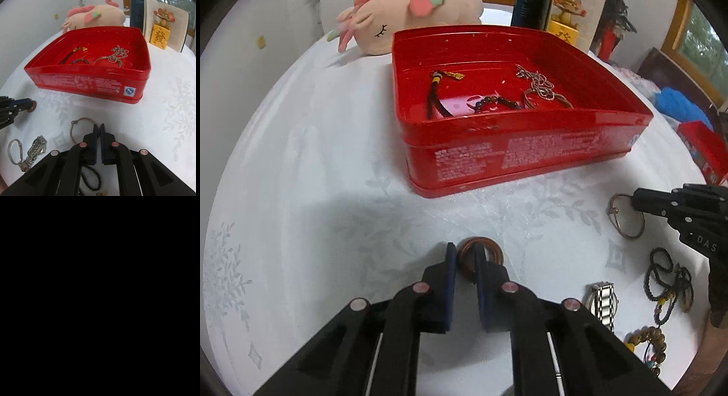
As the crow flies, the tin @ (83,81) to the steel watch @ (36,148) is 5.4 in.
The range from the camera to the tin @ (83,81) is 5.3 in.
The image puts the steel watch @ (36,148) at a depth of 4.5 in.
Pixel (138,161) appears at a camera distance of 2.4 in.
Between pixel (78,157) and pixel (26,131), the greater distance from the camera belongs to pixel (26,131).
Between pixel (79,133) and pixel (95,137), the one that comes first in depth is pixel (95,137).
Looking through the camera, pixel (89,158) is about 2.5 in away.
